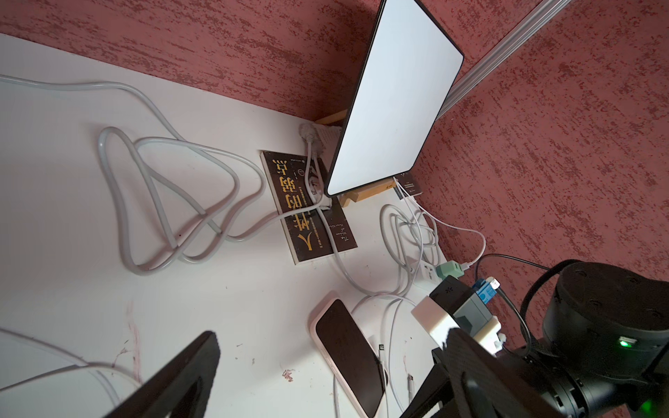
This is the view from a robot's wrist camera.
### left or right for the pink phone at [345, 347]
right

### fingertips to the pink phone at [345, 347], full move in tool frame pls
2.0cm right / 24.4cm down / 16.2cm forward

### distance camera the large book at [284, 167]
45.3cm

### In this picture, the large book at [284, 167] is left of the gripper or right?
left

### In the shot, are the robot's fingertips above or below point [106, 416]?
above

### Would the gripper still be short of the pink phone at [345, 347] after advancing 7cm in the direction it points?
yes

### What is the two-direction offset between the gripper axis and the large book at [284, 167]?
9.1cm left / 5.2cm down

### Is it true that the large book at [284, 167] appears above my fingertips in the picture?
yes

